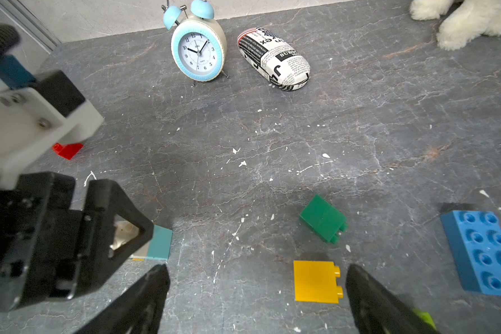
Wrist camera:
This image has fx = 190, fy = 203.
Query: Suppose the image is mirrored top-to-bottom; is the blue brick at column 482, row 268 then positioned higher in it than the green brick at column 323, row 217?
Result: Yes
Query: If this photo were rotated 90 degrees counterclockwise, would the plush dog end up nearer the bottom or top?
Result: Top
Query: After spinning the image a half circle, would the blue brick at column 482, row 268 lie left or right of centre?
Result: Left
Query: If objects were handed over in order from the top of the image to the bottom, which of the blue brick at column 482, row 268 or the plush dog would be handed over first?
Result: The plush dog
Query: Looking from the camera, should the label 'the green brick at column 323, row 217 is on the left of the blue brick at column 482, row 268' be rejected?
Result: No
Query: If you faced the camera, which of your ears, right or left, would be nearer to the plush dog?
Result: Left
